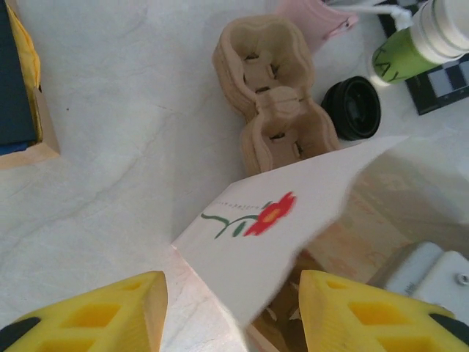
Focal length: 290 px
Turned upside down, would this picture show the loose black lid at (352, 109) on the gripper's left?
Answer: Yes.
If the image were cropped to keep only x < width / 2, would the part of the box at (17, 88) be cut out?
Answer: No.
